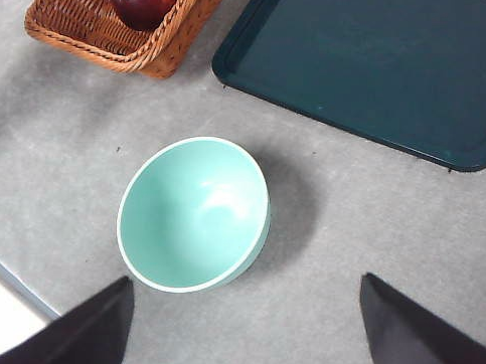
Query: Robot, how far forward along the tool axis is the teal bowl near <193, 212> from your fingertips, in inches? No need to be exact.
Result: Roughly 9 in
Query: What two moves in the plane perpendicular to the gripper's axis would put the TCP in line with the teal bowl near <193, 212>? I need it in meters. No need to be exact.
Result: 0.04 m to the left and 0.09 m down
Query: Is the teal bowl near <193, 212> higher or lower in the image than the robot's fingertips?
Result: Higher
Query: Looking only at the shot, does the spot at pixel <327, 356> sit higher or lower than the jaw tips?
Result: Lower
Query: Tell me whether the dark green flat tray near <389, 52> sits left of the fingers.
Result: Nope
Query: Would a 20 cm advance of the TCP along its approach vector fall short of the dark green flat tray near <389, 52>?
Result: Yep
